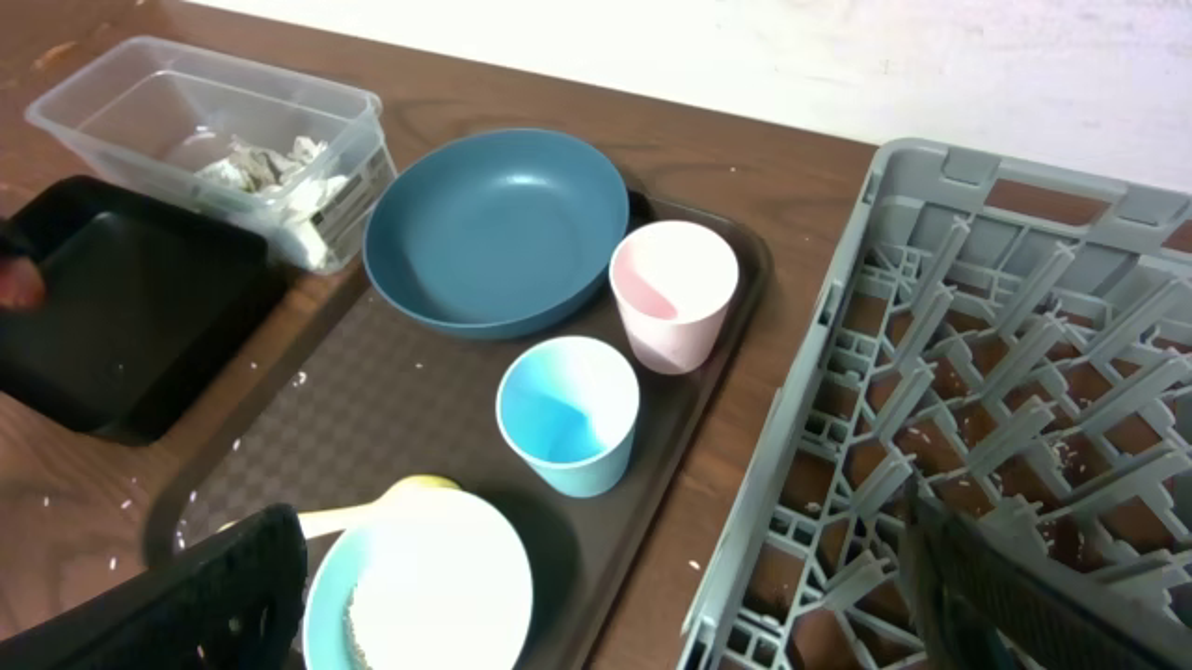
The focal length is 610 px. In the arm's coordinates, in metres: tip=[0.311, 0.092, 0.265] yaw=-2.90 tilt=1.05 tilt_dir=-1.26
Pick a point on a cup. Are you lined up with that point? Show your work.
Cup: at (568, 397)
Spot straight below the gripper: below the picture
Error right in the picture ≈ -0.041 m
Error up in the picture ≈ 0.154 m
Picture right, in the arm's axes = (cos(yaw), sin(yaw)) = (cos(-2.90), sin(-2.90)) = (-0.971, -0.239)
Picture up, in the arm's axes = (-sin(yaw), cos(yaw)) = (0.239, -0.971)
Move = error right × picture right + error up × picture up = -0.041 × (-0.971, -0.239) + 0.154 × (0.239, -0.971) = (0.077, -0.140) m
Goal = tip + move = (0.311, 0.092) + (0.077, -0.140) = (0.388, -0.048) m
Length of the move = √(0.077² + (-0.140)²) = 0.160 m
Lined up (within 0.02 m)? 0.160 ≥ 0.02, so no
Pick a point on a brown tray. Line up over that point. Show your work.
Brown tray: at (379, 417)
Spot straight below the gripper: below the picture
Error right in the picture ≈ -0.182 m
Error up in the picture ≈ 0.169 m
Picture right, in the arm's axes = (cos(yaw), sin(yaw)) = (cos(-2.90), sin(-2.90)) = (-0.971, -0.239)
Picture up, in the arm's axes = (-sin(yaw), cos(yaw)) = (0.239, -0.971)
Move = error right × picture right + error up × picture up = -0.182 × (-0.971, -0.239) + 0.169 × (0.239, -0.971) = (0.217, -0.121) m
Goal = tip + move = (0.311, 0.092) + (0.217, -0.121) = (0.528, -0.029) m
Length of the move = √(0.217² + (-0.121)²) = 0.248 m
Lined up already (within 0.02 m)? 0.248 ≥ 0.02, so no
